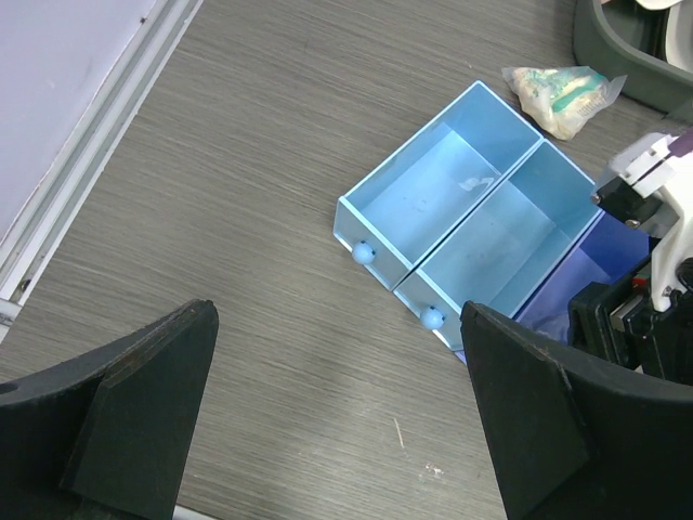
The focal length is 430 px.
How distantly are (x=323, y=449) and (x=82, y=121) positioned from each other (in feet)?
1.242

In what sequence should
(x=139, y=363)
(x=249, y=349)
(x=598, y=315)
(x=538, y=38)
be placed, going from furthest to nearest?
(x=538, y=38) → (x=249, y=349) → (x=598, y=315) → (x=139, y=363)

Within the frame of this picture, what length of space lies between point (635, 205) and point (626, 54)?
12.11 inches

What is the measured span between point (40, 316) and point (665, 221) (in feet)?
1.366

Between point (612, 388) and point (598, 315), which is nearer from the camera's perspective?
point (612, 388)

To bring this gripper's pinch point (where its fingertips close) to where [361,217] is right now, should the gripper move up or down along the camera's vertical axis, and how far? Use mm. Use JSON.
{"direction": "up", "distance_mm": 51}

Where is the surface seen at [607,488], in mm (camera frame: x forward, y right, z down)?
(71, 44, 38)

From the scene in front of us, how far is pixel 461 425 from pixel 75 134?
0.444 meters

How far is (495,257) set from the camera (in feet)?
1.287

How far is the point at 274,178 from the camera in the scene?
38.8 cm

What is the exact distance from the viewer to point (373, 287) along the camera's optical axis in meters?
0.372

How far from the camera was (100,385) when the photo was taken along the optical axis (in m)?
0.079

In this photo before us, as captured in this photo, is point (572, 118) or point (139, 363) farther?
point (572, 118)

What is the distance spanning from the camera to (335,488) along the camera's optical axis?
327mm

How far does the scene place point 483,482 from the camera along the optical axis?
34.1 centimetres

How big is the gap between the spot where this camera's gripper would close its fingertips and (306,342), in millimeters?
212

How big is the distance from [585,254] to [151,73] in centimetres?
45.2

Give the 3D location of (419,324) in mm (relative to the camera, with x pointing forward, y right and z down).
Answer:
(369, 62, 54)

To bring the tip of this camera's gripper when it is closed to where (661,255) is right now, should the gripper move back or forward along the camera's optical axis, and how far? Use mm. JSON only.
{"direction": "forward", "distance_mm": 50}

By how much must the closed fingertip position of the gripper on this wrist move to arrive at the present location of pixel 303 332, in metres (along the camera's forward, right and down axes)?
(0.206, -0.033, 0.040)

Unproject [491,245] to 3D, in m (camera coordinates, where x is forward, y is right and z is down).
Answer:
(0.394, 0.133, -0.016)

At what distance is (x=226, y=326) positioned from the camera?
0.348 m

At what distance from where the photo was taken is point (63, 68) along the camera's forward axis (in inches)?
14.79

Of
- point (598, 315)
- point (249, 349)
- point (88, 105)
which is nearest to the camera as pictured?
point (598, 315)

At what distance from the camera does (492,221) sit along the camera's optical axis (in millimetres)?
401

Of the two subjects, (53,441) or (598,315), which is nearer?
(53,441)

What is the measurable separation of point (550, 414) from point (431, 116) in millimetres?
385
